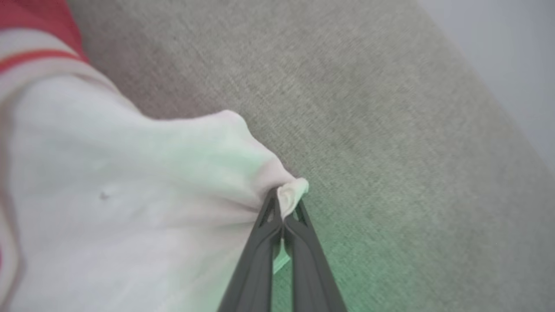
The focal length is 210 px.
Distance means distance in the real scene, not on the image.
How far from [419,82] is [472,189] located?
7.5 centimetres

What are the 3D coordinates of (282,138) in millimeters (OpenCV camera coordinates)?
(3, -9, 107)

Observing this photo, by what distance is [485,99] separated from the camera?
0.482ft

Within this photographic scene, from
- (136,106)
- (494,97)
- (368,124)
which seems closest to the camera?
(136,106)

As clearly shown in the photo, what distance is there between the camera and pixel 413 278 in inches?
4.40

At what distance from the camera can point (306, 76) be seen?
0.116m

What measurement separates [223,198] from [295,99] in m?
0.061

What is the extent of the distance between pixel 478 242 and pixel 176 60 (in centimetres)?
19.9

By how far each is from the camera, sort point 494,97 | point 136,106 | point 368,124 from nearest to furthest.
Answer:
point 136,106 → point 368,124 → point 494,97

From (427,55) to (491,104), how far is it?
0.202 feet

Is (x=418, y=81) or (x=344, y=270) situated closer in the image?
(x=344, y=270)

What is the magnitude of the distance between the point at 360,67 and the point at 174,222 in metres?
0.127

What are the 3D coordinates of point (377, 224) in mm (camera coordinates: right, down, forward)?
(53, 36, 112)

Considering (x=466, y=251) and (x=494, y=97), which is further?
(x=494, y=97)

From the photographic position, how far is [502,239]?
131mm

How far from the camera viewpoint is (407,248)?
0.373 feet

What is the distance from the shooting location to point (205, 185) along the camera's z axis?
0.298 feet

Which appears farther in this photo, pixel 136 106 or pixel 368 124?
pixel 368 124

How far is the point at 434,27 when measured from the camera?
14.6 centimetres

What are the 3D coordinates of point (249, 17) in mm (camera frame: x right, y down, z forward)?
(-14, -75, 114)

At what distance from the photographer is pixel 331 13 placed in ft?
0.419

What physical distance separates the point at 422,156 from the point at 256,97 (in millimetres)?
102

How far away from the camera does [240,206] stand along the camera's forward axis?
0.094 metres
